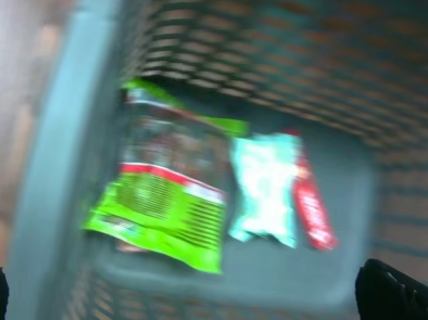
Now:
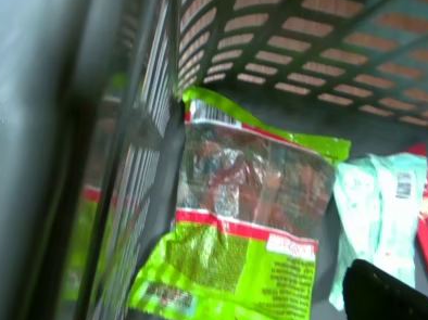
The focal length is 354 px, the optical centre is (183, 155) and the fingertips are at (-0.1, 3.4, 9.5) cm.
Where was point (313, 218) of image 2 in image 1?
[220, 174]
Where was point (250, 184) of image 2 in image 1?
[177, 147]
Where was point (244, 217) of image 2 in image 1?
[172, 168]
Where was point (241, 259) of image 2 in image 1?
[169, 198]
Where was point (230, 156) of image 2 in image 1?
[163, 126]
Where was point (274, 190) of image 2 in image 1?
[193, 152]
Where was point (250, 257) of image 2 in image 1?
[176, 197]
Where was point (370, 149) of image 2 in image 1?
[259, 129]
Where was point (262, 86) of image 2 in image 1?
[184, 81]
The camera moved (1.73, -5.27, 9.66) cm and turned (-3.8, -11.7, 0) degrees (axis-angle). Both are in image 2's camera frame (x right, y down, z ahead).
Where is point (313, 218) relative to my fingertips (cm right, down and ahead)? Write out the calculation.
Same point in image 1: (220, 174)
Lens distortion: small
With the camera's turn undone = (220, 174) rotated by (3.8, 11.7, 0) degrees = (296, 151)
Shift in y = 151 - 218 = -67 px
Pixels from centre = 151 - 155 = -4 px
Depth = (focal length · move down - pixels from centre · move ahead) / shift = (354 · (-5.27) - (-4) · 9.66) / (-67) = (-1865.58 - (-38.64)) / (-67) = -1826.94 / (-67) = 27.3 cm
Right of the camera = (x - centre x) · depth / focal length = (313 - 183) · 27.3 / 354 = 10.0 cm
Down from the camera = (y - centre y) · depth / focal length = (218 - 155) · 27.3 / 354 = 4.9 cm
Offset = (right, down, depth) - fingertips = (10.0, 4.9, 27.3) - (-0.1, 3.4, 9.5) = (10.1, 1.5, 17.8) cm
Would closing now pinch that exact spot? no
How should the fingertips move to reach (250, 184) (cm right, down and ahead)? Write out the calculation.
Same point in image 1: (177, 147)
Lens distortion: small
With the camera's turn undone = (177, 147) rotated by (3.8, 11.7, 0) degrees = (250, 123)
Shift in y = 123 - 184 = -61 px
Pixels from centre = 123 - 155 = -32 px
Depth = (focal length · move down - pixels from centre · move ahead) / shift = (354 · (-5.27) - (-32) · 9.66) / (-61) = (-1865.58 - (-309.12)) / (-61) = -1556.46 / (-61) = 25.5 cm
Right of the camera = (x - centre x) · depth / focal length = (250 - 183) · 25.5 / 354 = 4.8 cm
Down from the camera = (y - centre y) · depth / focal length = (184 - 155) · 25.5 / 354 = 2.1 cm
Offset = (right, down, depth) - fingertips = (4.8, 2.1, 25.5) - (-0.1, 3.4, 9.5) = (4.9, -1.3, 16.0) cm
Would closing now pinch that exact spot? no
